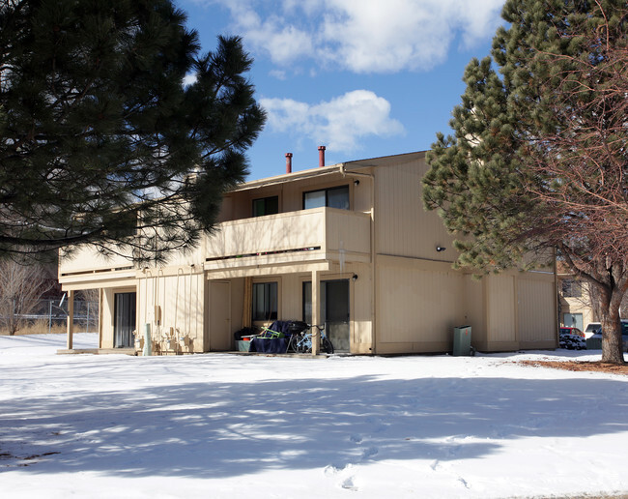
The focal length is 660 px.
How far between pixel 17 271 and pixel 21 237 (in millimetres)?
29426

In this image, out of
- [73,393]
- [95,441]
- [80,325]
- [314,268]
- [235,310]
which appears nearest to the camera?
[95,441]

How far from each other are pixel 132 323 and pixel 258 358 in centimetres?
909

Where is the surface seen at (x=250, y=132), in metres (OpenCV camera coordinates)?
(-0.89, -1.65, 9.20)

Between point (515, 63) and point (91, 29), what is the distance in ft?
43.1

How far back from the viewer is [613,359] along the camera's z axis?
1695cm

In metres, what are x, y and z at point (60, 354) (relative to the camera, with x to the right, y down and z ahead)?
(-8.60, 3.55, 22.22)

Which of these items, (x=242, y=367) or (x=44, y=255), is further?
(x=242, y=367)

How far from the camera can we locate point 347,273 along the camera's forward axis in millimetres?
19484

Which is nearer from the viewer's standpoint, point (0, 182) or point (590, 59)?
point (0, 182)

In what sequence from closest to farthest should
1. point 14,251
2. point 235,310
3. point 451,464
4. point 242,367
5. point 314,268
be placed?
point 451,464, point 14,251, point 242,367, point 314,268, point 235,310

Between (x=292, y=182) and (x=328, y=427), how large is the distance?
46.3 feet

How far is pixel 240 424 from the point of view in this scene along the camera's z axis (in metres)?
8.13

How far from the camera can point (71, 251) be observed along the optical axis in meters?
10.2

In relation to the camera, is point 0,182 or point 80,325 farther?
point 80,325

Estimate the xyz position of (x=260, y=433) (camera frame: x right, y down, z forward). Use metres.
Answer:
(-0.62, 2.12, 7.56)

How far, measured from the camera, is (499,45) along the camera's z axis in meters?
17.5

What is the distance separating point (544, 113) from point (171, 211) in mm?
9310

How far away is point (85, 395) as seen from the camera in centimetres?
1093

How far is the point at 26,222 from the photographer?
8953mm

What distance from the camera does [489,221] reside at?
677 inches

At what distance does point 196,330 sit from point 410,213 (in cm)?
764

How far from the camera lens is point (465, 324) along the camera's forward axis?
21672 millimetres
